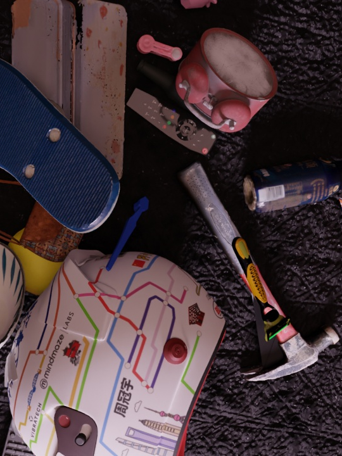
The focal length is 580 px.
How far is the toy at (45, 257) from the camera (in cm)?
74.2
